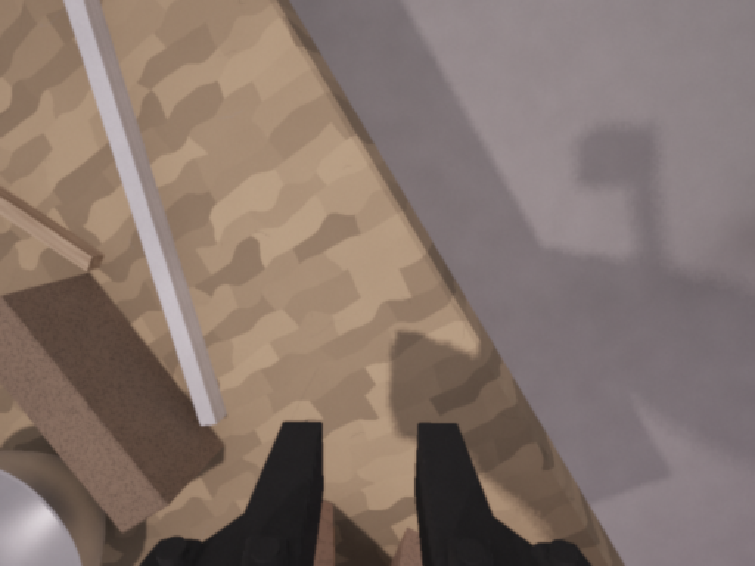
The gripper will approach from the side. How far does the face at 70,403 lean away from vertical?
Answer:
~90°
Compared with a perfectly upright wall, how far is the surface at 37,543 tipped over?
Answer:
~40°
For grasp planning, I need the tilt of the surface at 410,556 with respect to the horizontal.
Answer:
~90°
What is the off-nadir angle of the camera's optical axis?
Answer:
~19°
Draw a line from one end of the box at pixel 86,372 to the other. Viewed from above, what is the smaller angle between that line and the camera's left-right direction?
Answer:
~53°
